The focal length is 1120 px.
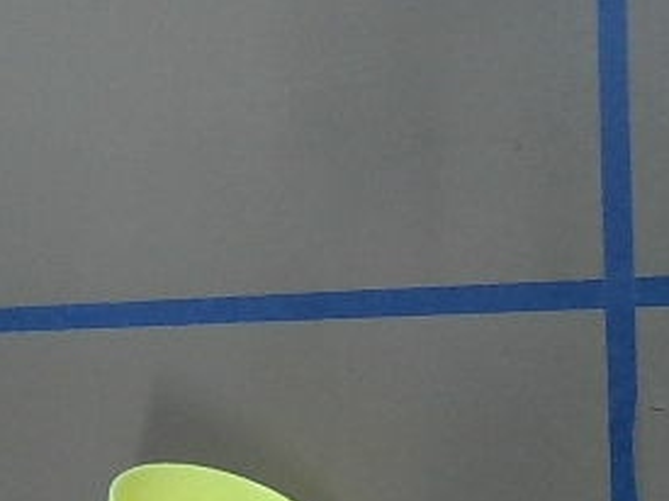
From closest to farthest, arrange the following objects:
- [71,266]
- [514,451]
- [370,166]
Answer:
[514,451] < [370,166] < [71,266]

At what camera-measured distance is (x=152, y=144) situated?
43.8 centimetres

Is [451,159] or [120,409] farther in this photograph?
[120,409]

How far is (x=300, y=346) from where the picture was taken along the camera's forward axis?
0.41m

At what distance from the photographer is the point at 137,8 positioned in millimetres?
445

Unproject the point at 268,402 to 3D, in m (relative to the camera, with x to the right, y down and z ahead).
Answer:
(-0.024, 0.055, 0.413)

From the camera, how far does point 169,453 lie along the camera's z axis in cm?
42.4

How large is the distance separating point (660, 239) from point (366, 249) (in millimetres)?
104

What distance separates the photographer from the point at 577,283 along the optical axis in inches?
14.87

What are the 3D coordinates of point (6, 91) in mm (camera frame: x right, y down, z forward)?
(-131, -64, 462)

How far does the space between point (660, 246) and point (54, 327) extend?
0.761 ft

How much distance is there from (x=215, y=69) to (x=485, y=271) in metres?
0.13

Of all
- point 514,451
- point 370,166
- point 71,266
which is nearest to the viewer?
point 514,451

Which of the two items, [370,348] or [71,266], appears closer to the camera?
[370,348]

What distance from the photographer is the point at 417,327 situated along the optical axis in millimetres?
396

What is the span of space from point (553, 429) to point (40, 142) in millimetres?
230

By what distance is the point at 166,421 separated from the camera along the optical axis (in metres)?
0.43

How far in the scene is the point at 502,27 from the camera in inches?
15.51

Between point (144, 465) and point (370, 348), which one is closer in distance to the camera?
point (370, 348)

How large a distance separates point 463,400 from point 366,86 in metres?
0.12

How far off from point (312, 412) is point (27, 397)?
0.12m

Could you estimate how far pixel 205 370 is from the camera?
42.2 centimetres

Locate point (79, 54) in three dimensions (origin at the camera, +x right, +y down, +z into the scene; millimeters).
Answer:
(-100, -77, 452)
